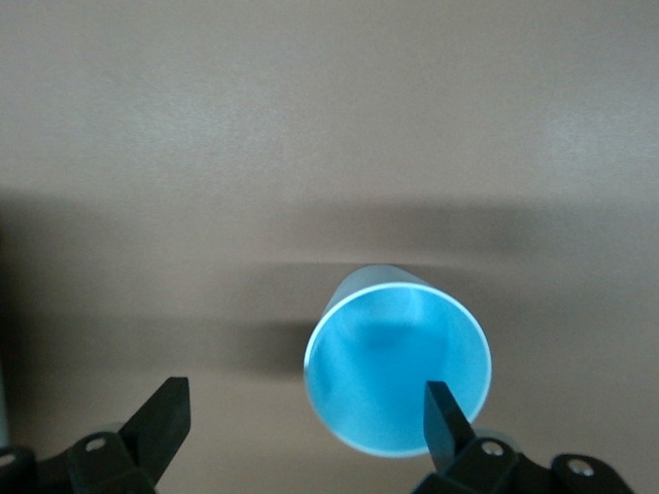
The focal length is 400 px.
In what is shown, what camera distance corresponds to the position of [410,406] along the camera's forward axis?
0.641 ft

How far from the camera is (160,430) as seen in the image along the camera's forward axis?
0.412 feet

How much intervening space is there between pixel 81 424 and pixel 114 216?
14.3 centimetres

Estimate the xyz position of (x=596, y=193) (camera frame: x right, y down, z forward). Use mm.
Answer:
(154, -34, 231)

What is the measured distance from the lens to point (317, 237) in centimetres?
23.8

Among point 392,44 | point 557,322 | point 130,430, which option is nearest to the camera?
point 130,430

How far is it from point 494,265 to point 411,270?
0.050 m

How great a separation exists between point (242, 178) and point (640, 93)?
22.9 centimetres

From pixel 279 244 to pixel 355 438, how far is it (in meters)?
0.117

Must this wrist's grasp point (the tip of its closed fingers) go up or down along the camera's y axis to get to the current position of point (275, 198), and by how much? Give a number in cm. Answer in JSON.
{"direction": "up", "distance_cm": 9.3}

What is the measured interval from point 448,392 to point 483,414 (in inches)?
5.67

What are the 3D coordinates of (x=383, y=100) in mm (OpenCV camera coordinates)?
(29, -85, 224)

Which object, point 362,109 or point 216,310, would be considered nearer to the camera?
point 362,109

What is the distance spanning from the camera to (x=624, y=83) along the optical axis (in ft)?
0.722

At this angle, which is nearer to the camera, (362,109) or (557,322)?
(362,109)

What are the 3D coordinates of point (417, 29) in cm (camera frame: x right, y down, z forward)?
(4.6, -12.1, 21.7)

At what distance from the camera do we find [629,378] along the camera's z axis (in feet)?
0.824

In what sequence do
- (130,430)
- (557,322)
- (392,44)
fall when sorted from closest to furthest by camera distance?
(130,430) < (392,44) < (557,322)

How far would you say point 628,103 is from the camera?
0.729 feet

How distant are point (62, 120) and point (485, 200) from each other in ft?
0.817

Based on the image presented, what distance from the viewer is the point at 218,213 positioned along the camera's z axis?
0.775 ft

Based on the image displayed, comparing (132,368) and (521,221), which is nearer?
(521,221)

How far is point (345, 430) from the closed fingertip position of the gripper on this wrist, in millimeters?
22

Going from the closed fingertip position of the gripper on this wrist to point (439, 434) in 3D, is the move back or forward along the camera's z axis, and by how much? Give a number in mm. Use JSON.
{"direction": "back", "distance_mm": 36}

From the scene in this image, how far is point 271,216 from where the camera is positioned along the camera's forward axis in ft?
0.774

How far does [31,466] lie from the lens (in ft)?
0.324

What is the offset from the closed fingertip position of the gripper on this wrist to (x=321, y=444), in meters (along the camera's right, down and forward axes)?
(0.003, 0.065, 0.098)
